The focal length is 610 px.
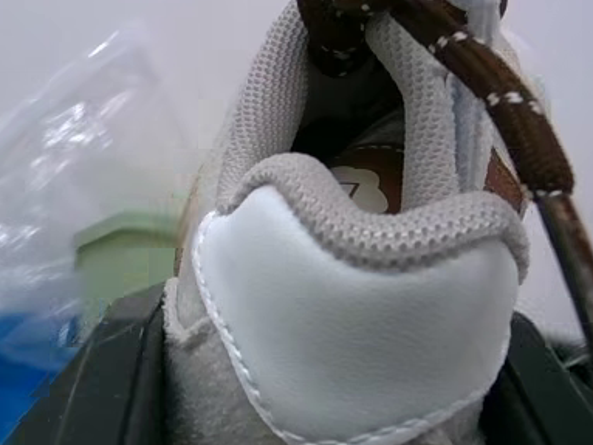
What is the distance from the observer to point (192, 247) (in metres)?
0.076

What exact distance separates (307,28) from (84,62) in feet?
1.709

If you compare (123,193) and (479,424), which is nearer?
(479,424)

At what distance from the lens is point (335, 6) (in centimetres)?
8.1

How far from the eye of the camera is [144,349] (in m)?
0.073

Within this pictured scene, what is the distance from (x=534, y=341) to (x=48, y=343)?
0.505 meters

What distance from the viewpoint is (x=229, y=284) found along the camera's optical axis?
0.228 feet

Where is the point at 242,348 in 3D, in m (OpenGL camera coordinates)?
(-0.006, -0.014, -0.068)

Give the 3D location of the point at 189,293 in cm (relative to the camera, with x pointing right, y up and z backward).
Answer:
(-1.4, -0.9, -7.6)

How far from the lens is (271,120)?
8.3cm

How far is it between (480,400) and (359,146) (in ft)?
0.151

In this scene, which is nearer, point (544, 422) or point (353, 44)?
point (544, 422)

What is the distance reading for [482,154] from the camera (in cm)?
7.6

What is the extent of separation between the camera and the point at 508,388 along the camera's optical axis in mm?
69

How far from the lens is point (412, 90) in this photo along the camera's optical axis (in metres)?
0.077

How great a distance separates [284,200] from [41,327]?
1.667 feet

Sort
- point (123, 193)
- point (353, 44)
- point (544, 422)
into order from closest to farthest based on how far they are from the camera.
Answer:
point (544, 422) → point (353, 44) → point (123, 193)

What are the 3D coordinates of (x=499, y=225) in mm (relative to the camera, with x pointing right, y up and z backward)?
(20, 0, -64)

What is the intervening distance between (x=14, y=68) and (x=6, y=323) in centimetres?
22.5

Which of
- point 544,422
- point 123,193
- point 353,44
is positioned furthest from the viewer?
point 123,193

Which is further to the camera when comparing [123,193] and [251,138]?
[123,193]

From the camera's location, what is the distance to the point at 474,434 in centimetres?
7.1
